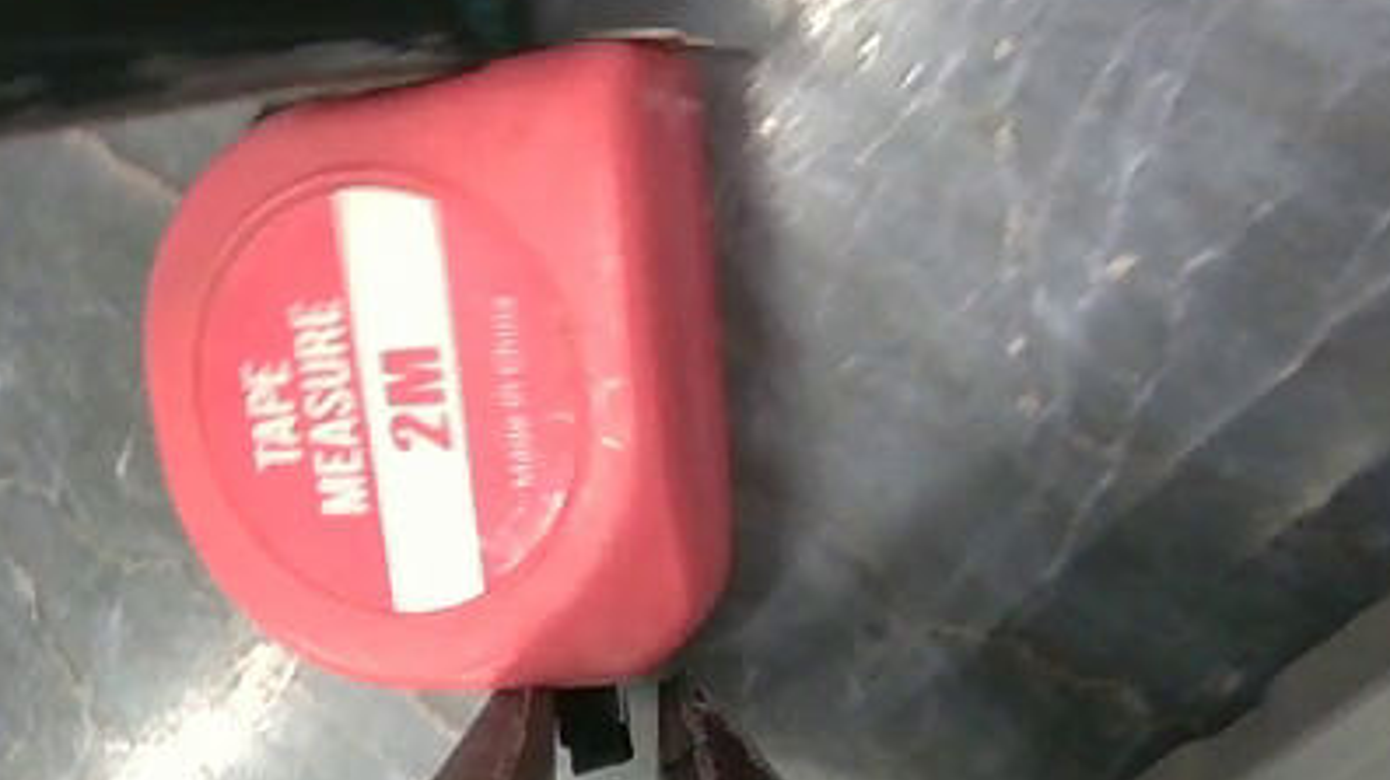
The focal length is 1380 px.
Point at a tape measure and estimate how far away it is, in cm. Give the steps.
Location: (439, 376)
Edge pixels: (412, 89), (459, 688)
Span in pixels = √((459 - 412)² + (688 - 89)²) = 601 px
Physical span ≈ 5.8 cm
Distance = focal length · physical span / span in pixels = 1380 · 5.8 / 601 = 13.3 cm
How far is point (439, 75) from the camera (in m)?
0.12
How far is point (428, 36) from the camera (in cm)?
11.7
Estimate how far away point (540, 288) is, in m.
0.12
